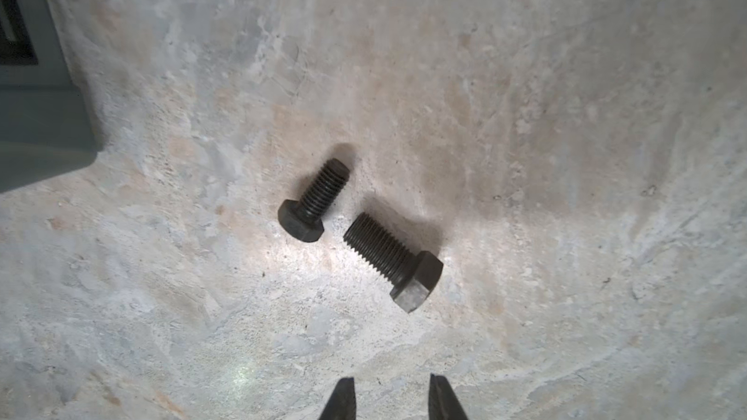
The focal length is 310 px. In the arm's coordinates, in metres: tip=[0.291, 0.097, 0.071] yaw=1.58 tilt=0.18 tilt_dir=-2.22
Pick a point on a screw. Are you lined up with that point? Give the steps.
Screw: at (411, 271)
Spot straight below the gripper: (404, 286)
Gap right in the picture: about 0.005 m
Gap up in the picture: about 0.020 m
Picture right, in the arm's axes = (cos(yaw), sin(yaw)) = (cos(1.58), sin(1.58)) = (-0.009, 1.000)
Picture up, in the arm's axes = (-sin(yaw), cos(yaw)) = (-1.000, -0.009)
Move = gap right * picture right + gap up * picture up = 0.005 * (-0.009, 1.000) + 0.020 * (-1.000, -0.009) = (-0.020, 0.005) m
Target = tip + move = (0.291, 0.097) + (-0.020, 0.005) = (0.271, 0.102) m
Length of the move = sqrt((-0.020)^2 + 0.005^2) = 0.021 m
Lined up (within 0.02 m)? 0.021 >= 0.02, so no
